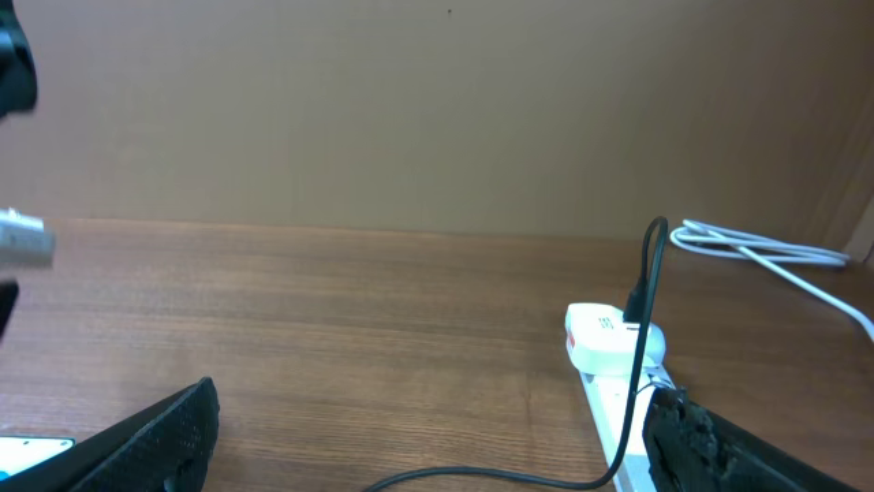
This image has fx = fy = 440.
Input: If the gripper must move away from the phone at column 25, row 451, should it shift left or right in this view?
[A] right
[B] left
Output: [A] right
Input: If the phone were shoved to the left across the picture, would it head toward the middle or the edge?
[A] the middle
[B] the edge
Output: [B] the edge
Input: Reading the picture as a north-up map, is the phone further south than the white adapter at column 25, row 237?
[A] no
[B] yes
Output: [B] yes
